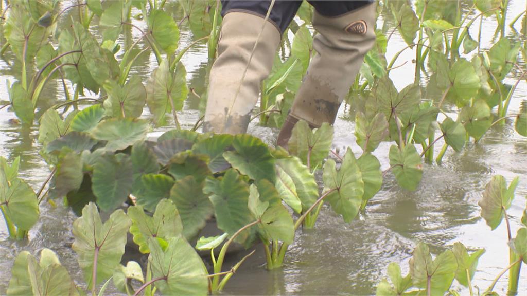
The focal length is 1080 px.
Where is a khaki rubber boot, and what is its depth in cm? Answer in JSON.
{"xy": [332, 67], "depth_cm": 322.3}
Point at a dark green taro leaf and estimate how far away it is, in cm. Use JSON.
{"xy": [100, 242], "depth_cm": 224.7}
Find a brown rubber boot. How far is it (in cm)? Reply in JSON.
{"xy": [234, 68], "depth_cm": 281.3}
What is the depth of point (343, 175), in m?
2.642
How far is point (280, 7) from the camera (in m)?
2.834
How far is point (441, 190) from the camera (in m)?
3.284
